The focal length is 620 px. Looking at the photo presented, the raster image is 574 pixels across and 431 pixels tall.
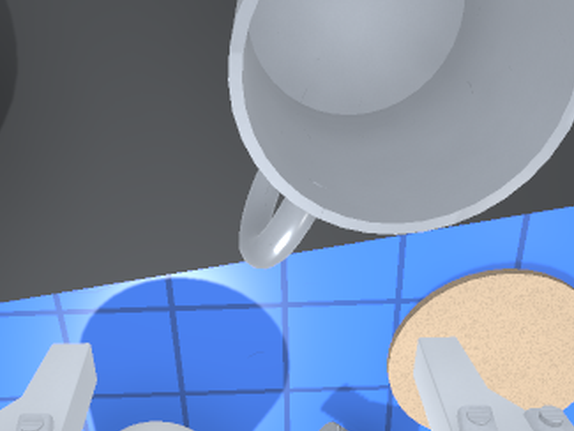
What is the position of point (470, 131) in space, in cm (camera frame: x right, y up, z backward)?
(5.2, 2.4, -17.8)

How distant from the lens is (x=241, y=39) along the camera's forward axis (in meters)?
0.131

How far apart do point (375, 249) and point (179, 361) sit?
0.338ft

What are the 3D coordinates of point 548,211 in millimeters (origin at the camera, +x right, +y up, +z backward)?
(105, 2, -255)

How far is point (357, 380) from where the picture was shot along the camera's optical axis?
0.293 metres

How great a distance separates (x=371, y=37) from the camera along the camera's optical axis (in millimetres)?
215

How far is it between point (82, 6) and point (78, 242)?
94 millimetres

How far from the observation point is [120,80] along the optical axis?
0.727 feet

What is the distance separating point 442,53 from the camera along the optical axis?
21.9cm

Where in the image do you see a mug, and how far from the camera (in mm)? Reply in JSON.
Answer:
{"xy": [403, 55], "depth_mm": 219}

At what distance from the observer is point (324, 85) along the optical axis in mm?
222

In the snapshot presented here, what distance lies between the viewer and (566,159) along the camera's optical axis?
0.802 feet

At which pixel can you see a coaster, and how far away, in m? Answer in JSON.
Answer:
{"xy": [504, 338], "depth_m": 0.279}

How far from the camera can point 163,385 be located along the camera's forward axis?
28.9cm
